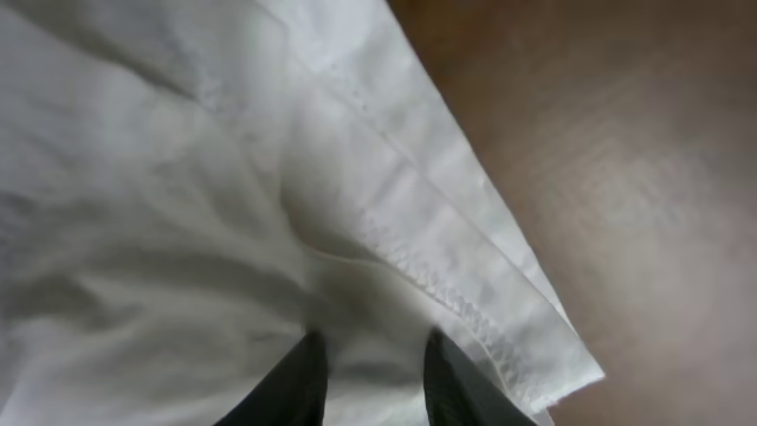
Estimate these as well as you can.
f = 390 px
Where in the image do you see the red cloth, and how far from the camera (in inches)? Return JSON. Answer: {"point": null, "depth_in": null}
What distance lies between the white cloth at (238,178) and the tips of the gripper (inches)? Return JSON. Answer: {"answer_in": 2.1}
